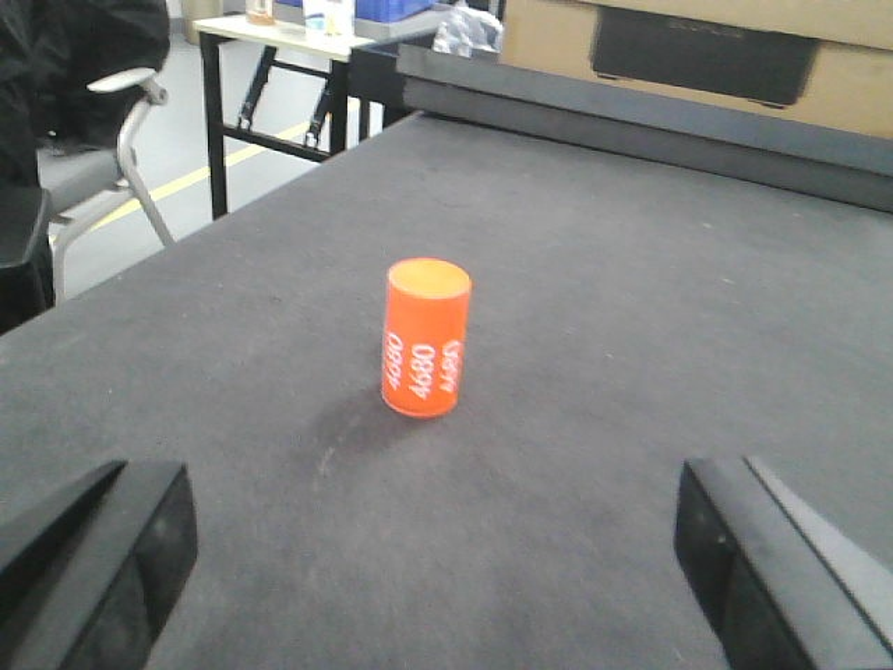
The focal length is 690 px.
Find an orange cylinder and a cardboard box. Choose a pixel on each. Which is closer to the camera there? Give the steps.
Orange cylinder: at (429, 289), depth: about 34.5 cm
Cardboard box: at (811, 62), depth: about 74.3 cm
Depths: 34.5 < 74.3
Closer: orange cylinder
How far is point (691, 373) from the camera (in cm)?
44.7
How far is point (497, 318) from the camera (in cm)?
48.1
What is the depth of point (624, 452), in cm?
37.7
